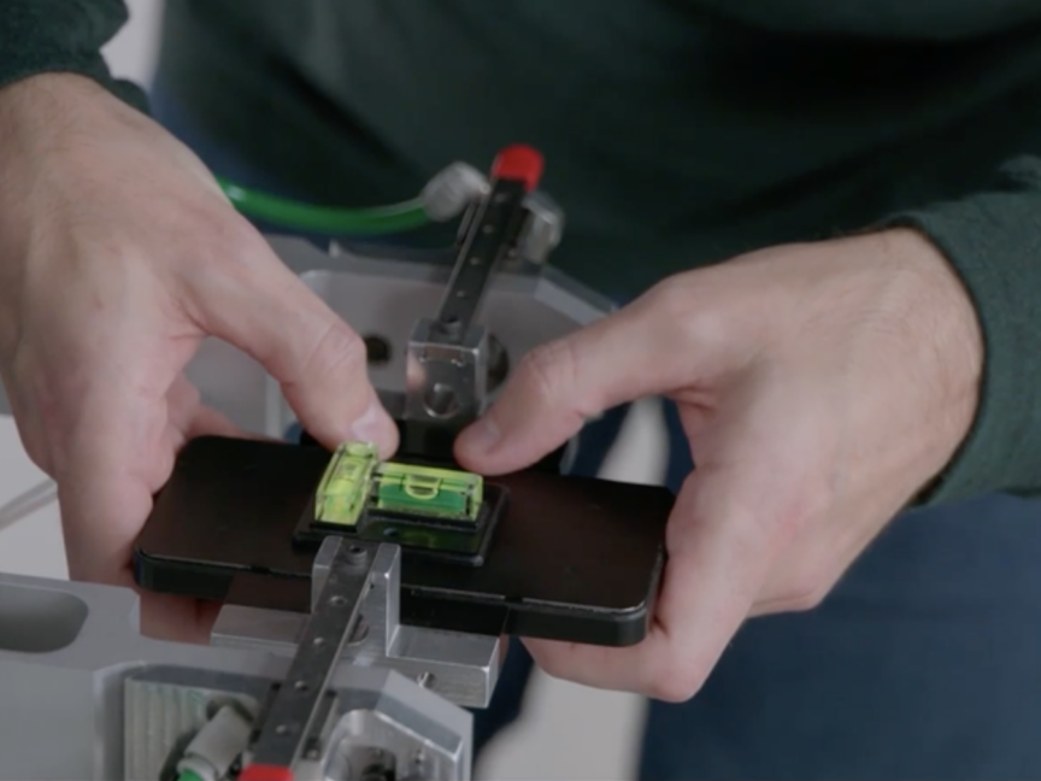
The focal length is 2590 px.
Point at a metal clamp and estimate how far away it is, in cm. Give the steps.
Position in the image: (375, 633)
Opposite edges: (225, 605), (498, 663)
Size in the image = √((498 − 225)² + (663 − 605)²) = 279 px
True size ≈ 7.2 cm
Distance = focal length × true size ÷ size in the image = 2590 × 7.2 ÷ 279 = 66.8 cm
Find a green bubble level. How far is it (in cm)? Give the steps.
Position in the image: (393, 489)
Opposite edges: (321, 483), (483, 495)
Size in the image = √((483 − 321)² + (495 − 483)²) = 162 px
True size ≈ 4.6 cm
Distance = focal length × true size ÷ size in the image = 2590 × 4.6 ÷ 162 = 73.5 cm
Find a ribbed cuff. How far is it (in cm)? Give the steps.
Position in the image: (1021, 326)
Opposite edges: (1015, 492), (1029, 162)
Size in the image = √((1029 − 1015)² + (492 − 162)²) = 330 px
True size ≈ 10.1 cm
Distance = focal length × true size ÷ size in the image = 2590 × 10.1 ÷ 330 = 79.3 cm
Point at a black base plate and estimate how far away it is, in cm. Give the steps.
Position in the image: (516, 582)
Opposite edges: (148, 520), (662, 570)
Size in the image = √((662 − 148)² + (570 − 520)²) = 516 px
True size ≈ 14.3 cm
Distance = focal length × true size ÷ size in the image = 2590 × 14.3 ÷ 516 = 71.8 cm
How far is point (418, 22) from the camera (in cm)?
94.8
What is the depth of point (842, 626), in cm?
101.5
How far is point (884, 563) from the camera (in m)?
0.99
